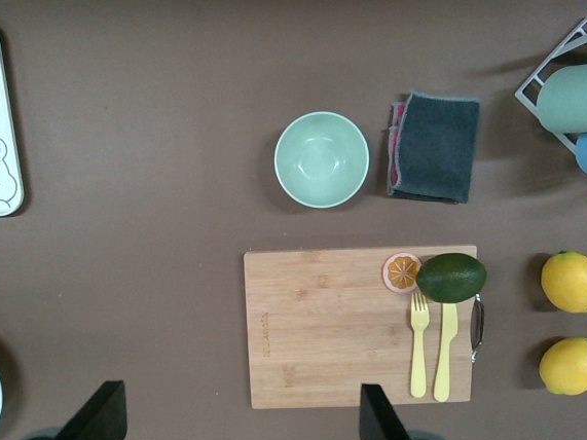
What would you say the width of the orange slice is?
(A) 4.8 centimetres (B) 2.2 centimetres
=> A
Based on this photo, what's the distance between the orange slice near <401, 266> and the cutting board near <330, 333>?
(A) 8.3 centimetres (B) 23.7 centimetres (C) 14.0 centimetres (D) 4.9 centimetres
=> C
